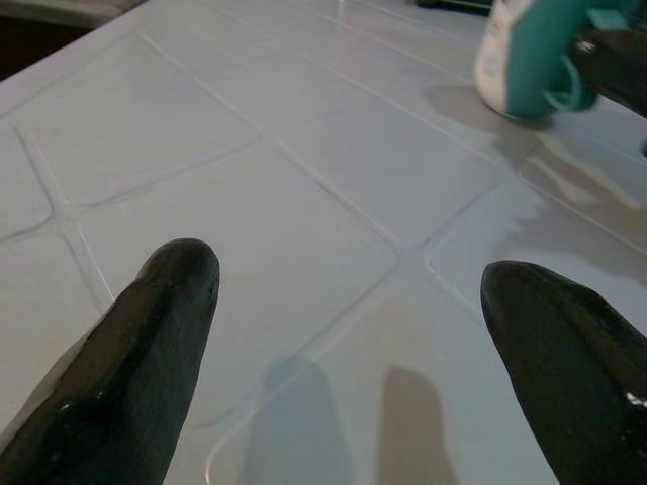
What distance separates the mug at (531, 55) from the camera? Use a full sentence.
Answer: The mug at (531, 55) appears at a camera distance of 250 mm.
Along the viewing direction, how far away is the spot at (457, 440)? Use a full sentence.
Answer: The estimated depth of the spot at (457, 440) from the camera is 118 mm.
What's the range from the camera to the spot at (398, 135)? Use a full sentence.
Answer: The distance between the lens and the spot at (398, 135) is 253 mm.
Please tell me the depth of the spot at (626, 372) as seen from the camera. Use a full sentence.
Answer: The depth of the spot at (626, 372) is 61 mm.
Compare the depth of the spot at (7, 91) and the spot at (332, 199); which is closer to the camera? Use a full sentence.
Answer: When the spot at (7, 91) and the spot at (332, 199) are compared by distance to the camera, the closer is the spot at (332, 199).
For the spot at (294, 288) and the spot at (187, 369), which is farther from the camera? Use a full sentence.
Answer: Depth comparison of the spot at (294, 288) and the spot at (187, 369): the farther is the spot at (294, 288).
